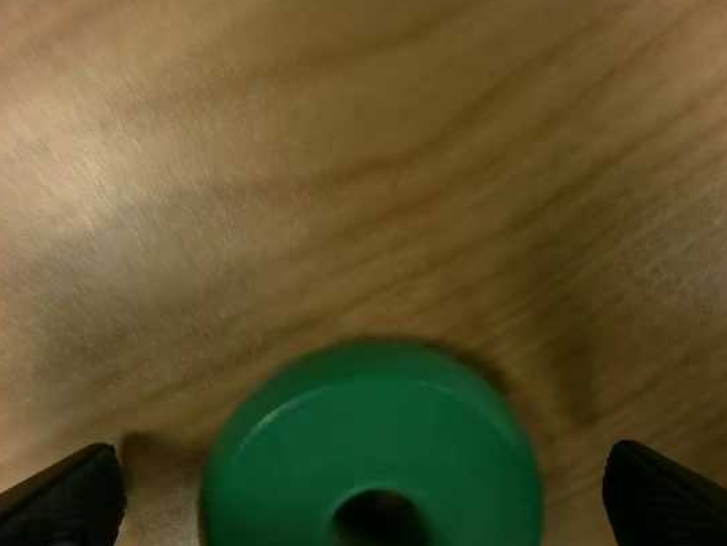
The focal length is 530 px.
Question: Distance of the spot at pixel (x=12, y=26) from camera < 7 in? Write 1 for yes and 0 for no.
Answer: 1

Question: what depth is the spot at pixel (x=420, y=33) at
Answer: 3.6 in

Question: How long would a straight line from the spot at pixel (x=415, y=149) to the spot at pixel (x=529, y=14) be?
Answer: 1.2 in

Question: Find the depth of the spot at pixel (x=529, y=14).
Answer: 3.7 in

